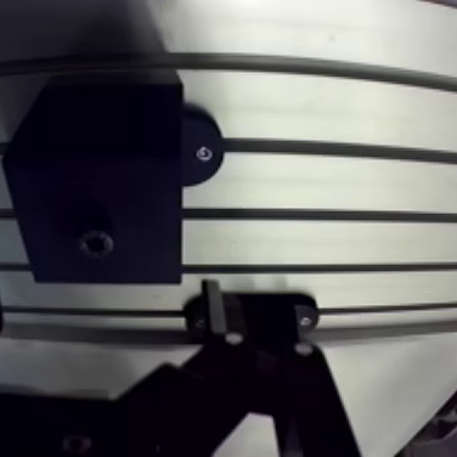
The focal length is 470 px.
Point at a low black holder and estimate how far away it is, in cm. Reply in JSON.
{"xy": [113, 145], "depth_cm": 18.5}
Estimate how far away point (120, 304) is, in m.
0.349
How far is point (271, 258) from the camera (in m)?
0.315
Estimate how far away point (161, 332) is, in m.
0.371
